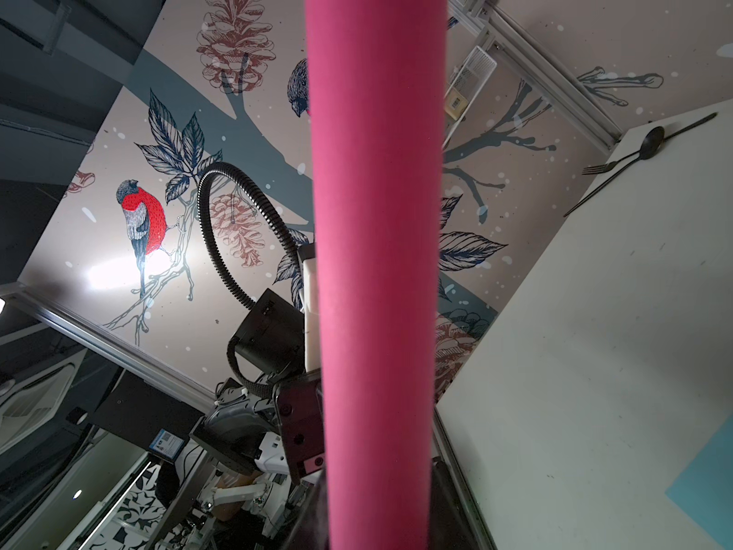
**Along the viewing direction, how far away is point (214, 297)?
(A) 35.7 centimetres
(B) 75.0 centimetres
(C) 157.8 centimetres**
B

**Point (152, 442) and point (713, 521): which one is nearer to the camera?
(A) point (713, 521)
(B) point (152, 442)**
A

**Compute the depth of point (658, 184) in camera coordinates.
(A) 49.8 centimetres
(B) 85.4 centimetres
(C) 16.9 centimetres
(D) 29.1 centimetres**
A

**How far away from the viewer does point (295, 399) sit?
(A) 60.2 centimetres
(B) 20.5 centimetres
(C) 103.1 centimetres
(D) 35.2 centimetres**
B

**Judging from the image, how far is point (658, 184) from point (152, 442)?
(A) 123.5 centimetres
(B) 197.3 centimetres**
A

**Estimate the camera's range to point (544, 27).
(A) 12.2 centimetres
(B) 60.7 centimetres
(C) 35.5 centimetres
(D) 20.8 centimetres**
B

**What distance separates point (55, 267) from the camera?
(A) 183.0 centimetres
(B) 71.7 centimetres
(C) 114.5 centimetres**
B

